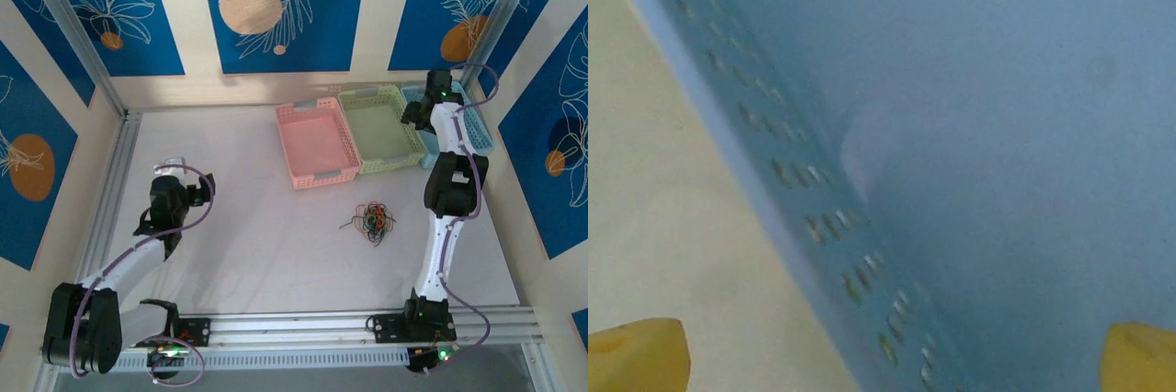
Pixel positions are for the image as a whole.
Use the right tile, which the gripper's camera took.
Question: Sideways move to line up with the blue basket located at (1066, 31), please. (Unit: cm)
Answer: right: 6.1 centimeters

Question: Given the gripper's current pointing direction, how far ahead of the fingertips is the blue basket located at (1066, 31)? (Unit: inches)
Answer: 4.7 inches

